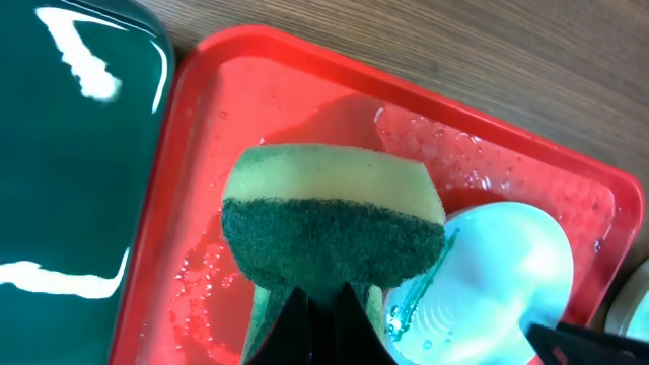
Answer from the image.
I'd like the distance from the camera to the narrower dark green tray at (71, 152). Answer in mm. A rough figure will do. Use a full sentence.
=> The narrower dark green tray at (71, 152) sits 186 mm from the camera.
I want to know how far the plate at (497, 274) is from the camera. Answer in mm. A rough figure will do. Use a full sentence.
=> In this image, the depth of the plate at (497, 274) is roughly 281 mm.
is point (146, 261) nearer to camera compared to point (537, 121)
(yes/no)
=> Yes.
